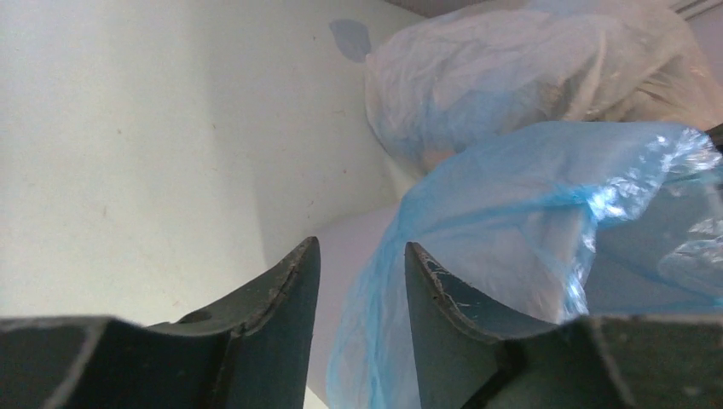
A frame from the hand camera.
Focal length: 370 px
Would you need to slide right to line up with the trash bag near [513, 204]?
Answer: yep
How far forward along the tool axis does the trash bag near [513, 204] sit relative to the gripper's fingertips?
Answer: about 9 millimeters
